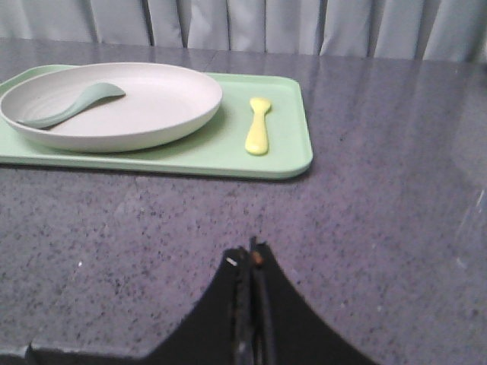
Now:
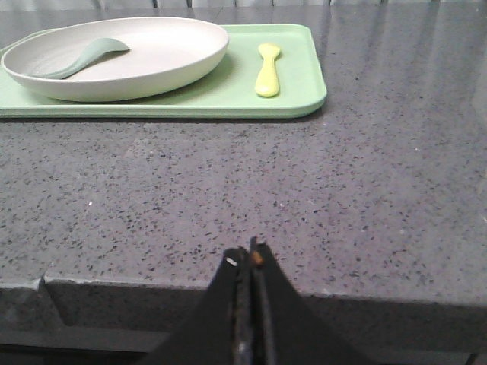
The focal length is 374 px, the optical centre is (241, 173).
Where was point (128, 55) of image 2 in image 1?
[124, 101]
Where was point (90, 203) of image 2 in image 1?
[80, 263]
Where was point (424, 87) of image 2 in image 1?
[404, 152]
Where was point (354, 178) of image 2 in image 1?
[336, 247]
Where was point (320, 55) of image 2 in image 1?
[308, 111]
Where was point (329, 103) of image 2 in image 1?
[315, 164]
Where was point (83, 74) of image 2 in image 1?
[78, 120]
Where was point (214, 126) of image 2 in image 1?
[204, 183]
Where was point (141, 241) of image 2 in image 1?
[128, 308]
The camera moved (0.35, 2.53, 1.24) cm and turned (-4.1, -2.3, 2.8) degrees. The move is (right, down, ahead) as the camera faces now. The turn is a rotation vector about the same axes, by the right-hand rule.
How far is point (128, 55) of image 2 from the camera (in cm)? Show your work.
Match in image 1: (124, 101)
Lens distortion: small
Corrected for the turn = (124, 101) rotated by (4.1, 2.3, -2.8) degrees = (135, 79)
Parallax in y = 79 - 55 = 24 px
Pixels from centre = 79 - 173 = -94 px
Depth = (focal length * move down - pixels from centre * move ahead) / parallax = (374 * 2.53 - (-94) * 1.24) / 24 = (946.22 - (-116.56)) / 24 = 1062.78 / 24 = 44.3 cm
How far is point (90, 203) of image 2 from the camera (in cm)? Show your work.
Match in image 1: (80, 263)
Lens distortion: small
Corrected for the turn = (80, 263) rotated by (4.1, 2.3, -2.8) degrees = (104, 241)
Parallax in y = 241 - 203 = 38 px
Pixels from centre = 241 - 173 = 68 px
Depth = (focal length * move down - pixels from centre * move ahead) / parallax = (374 * 2.53 - 68 * 1.24) / 38 = (946.22 - 84.32) / 38 = 861.9 / 38 = 22.7 cm
